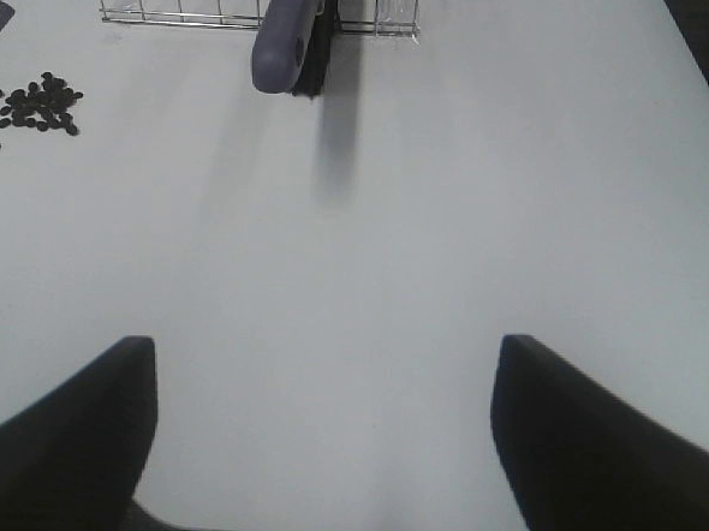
- the brush handle from gripper fingertips: 254 mm
